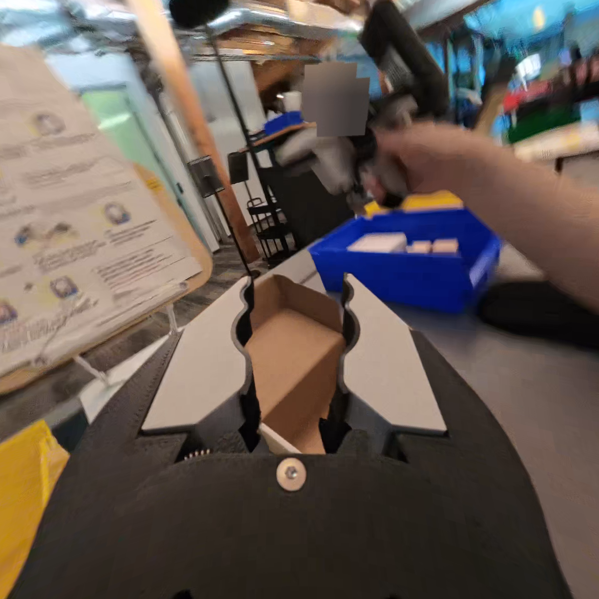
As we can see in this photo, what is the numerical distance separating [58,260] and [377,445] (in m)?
0.45

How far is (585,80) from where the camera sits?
167.1cm

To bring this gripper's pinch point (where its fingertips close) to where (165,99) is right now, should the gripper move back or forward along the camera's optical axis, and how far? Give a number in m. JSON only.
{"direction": "forward", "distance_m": 3.696}

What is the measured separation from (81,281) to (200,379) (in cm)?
38.7

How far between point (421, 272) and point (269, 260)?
2.53 meters

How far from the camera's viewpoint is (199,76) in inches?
170.26

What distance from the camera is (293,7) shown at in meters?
3.52

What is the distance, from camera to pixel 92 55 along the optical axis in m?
2.90

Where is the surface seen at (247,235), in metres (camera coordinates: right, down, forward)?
(-0.661, -0.820, 3.198)

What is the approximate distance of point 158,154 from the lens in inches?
140.44

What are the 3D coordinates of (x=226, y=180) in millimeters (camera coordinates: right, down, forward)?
(-846, -1373, 2892)

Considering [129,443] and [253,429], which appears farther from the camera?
[253,429]

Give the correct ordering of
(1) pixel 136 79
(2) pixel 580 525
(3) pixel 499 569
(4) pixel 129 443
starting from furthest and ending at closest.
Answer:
(1) pixel 136 79, (2) pixel 580 525, (4) pixel 129 443, (3) pixel 499 569

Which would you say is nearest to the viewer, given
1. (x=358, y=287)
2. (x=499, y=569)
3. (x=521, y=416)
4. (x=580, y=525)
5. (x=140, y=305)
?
(x=499, y=569)

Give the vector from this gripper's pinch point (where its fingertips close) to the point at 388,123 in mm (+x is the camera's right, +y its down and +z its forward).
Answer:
(93, -168, 108)

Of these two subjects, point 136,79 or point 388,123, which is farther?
point 136,79

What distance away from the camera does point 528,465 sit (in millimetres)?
206

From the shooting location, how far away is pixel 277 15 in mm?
3360

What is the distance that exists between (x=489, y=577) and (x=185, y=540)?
4.8cm

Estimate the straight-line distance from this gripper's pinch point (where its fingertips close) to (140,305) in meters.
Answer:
0.32

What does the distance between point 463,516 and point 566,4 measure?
6.79 metres

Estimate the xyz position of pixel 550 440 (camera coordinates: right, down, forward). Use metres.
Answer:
(0.216, 0.122, 0.216)

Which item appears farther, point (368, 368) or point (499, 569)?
point (368, 368)

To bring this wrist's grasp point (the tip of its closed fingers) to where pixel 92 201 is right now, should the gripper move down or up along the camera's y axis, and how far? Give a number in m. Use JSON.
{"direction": "up", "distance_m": 0.131}

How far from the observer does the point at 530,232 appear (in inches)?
9.95

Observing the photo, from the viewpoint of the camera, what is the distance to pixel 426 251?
498 millimetres

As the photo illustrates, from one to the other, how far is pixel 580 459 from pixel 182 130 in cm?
526.3
